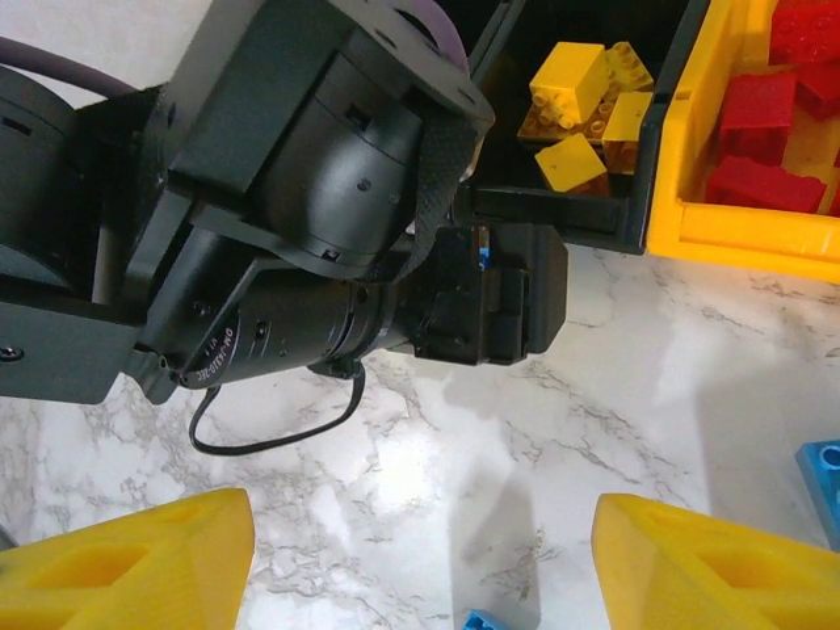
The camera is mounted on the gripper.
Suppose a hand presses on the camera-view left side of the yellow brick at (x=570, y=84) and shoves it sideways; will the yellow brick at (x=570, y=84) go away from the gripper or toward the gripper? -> away from the gripper
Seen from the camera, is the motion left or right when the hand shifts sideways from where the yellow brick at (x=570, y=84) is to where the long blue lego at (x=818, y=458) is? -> right
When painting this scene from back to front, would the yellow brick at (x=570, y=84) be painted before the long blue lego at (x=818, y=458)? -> yes
